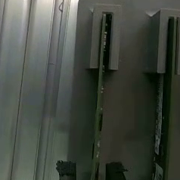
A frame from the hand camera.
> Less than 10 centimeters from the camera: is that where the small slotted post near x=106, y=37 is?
No
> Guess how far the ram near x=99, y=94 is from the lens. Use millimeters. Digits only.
163
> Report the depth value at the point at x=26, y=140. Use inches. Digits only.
7.4
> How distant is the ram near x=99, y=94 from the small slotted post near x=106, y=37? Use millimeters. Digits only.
32
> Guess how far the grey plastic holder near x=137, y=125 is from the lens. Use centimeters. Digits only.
18.4
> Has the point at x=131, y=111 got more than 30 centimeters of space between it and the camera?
No
